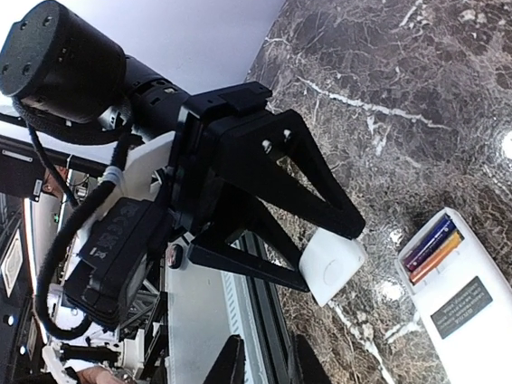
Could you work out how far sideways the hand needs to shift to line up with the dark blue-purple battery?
10.5 cm right
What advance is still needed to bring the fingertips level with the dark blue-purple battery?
roughly 7.6 cm
